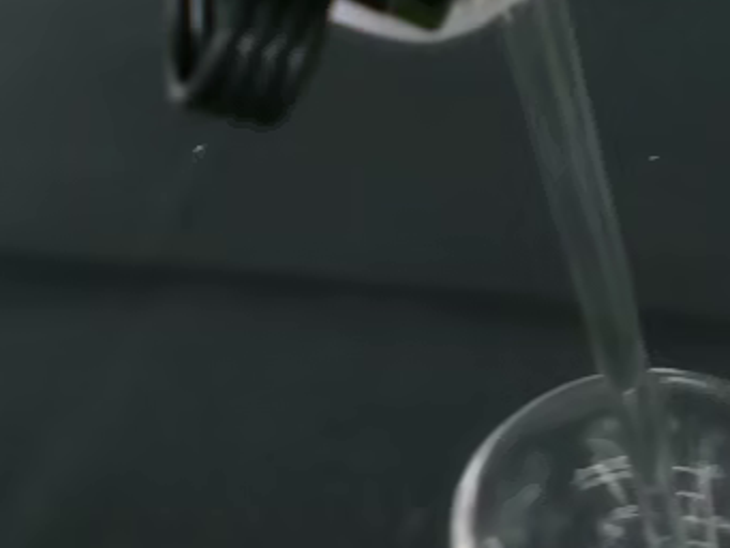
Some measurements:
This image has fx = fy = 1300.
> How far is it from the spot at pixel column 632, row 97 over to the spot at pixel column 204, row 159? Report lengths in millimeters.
164 mm.
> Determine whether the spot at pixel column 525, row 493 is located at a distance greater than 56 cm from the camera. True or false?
False.
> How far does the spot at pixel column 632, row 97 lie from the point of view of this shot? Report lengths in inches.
19 in.
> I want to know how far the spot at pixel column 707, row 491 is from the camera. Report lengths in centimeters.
27 cm.
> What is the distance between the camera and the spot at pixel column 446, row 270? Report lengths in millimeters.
430 mm.
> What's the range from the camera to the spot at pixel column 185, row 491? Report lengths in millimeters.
388 mm.
